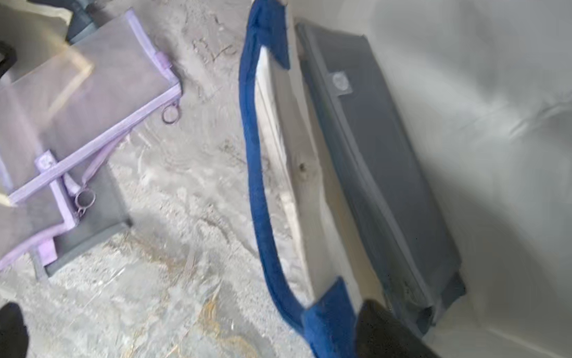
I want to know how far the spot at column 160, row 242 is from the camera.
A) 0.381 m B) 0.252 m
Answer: A) 0.381 m
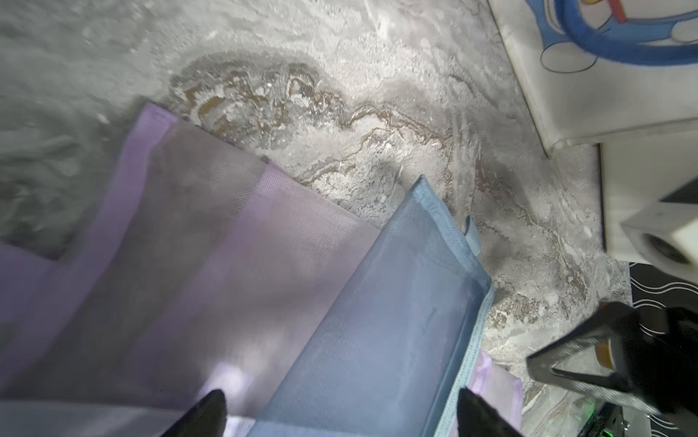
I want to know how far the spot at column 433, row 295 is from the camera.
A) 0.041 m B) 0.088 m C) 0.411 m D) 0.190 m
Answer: D) 0.190 m
